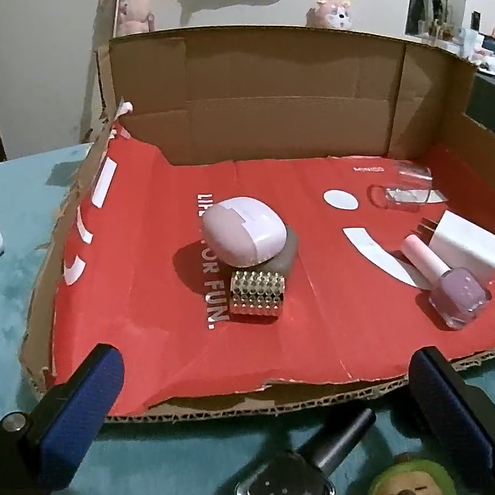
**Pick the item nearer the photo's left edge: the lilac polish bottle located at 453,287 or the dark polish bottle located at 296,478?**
The dark polish bottle

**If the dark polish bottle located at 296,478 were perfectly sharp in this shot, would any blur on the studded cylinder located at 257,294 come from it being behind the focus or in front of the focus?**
Behind the focus

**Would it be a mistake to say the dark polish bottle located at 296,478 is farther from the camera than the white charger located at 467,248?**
Yes

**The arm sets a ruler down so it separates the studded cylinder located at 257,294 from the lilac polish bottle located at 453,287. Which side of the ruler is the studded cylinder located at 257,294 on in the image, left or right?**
Left

